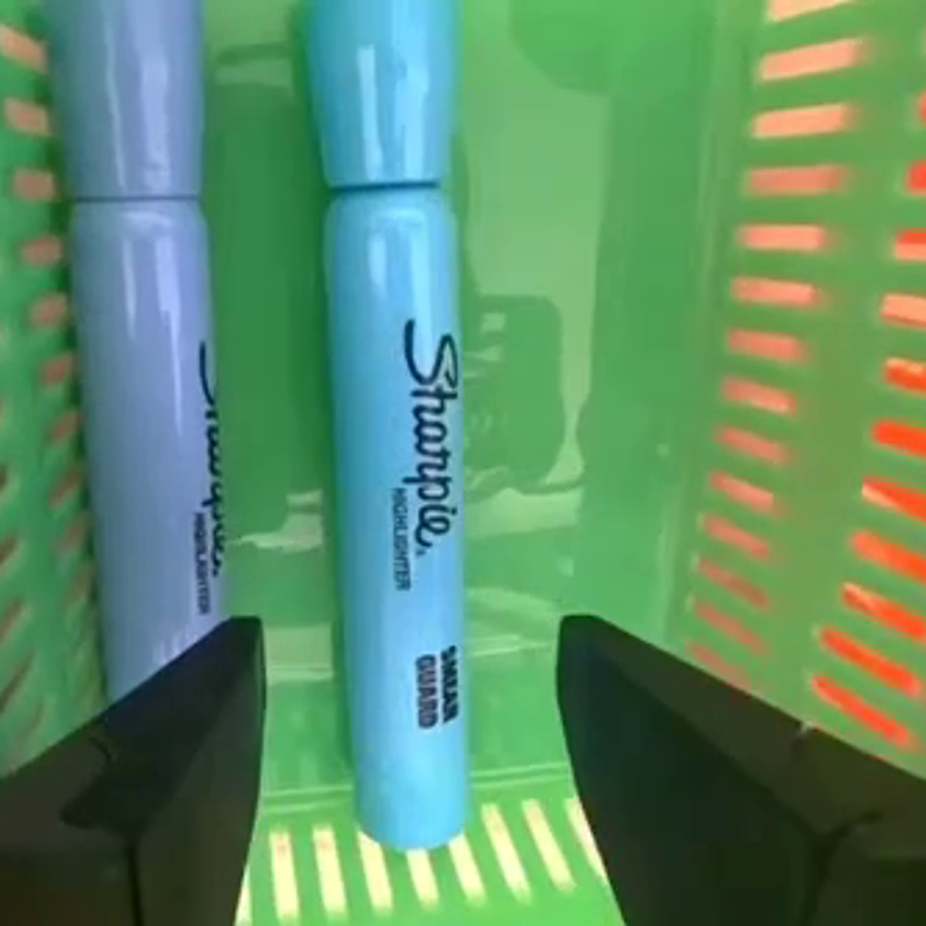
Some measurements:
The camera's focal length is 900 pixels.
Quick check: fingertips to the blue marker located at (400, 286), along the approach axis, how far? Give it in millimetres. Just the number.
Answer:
10
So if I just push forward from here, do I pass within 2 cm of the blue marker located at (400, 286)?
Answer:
Nope.
